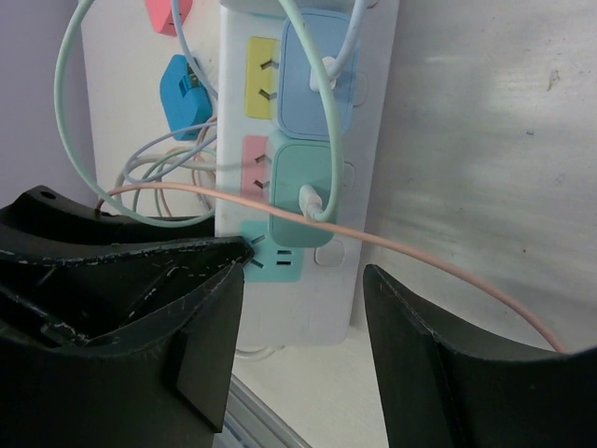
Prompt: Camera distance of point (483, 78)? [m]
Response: The camera is 0.155 m from point (483, 78).

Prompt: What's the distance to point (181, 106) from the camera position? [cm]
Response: It's 32.0 cm away.

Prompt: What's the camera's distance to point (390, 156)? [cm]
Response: About 19.4 cm from the camera.

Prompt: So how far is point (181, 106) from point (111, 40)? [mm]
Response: Somewhere around 236 mm.

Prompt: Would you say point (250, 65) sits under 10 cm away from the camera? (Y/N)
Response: N

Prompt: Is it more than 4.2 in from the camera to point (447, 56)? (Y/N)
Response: Y

